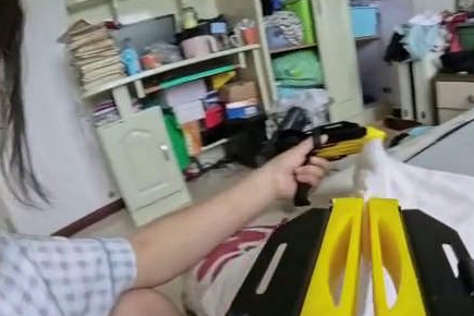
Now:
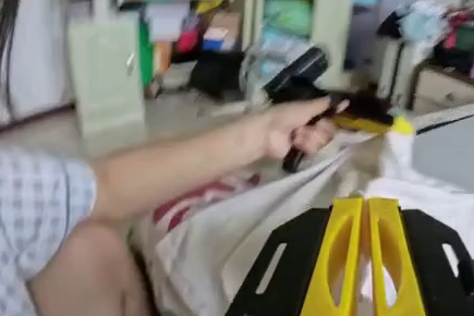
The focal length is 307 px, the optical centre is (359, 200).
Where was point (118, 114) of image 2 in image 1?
[165, 200]
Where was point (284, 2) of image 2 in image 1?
[291, 58]
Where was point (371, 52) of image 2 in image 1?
[386, 81]
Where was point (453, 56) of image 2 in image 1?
[462, 58]
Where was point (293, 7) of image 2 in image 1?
[300, 59]
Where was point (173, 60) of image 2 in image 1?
[205, 139]
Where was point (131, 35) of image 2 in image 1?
[158, 124]
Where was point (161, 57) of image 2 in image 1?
[192, 138]
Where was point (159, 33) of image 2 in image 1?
[184, 116]
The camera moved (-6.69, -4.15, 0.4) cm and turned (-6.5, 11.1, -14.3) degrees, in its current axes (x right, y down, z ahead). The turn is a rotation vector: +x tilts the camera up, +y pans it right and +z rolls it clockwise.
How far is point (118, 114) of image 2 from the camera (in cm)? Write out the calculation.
In image 1: (165, 200)
Lens distortion: too large to triangulate
Depth by eye ~ 159.1 cm
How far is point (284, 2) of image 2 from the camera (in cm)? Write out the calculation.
In image 1: (291, 58)
Lens distortion: too large to triangulate
Depth by eye ~ 204.1 cm
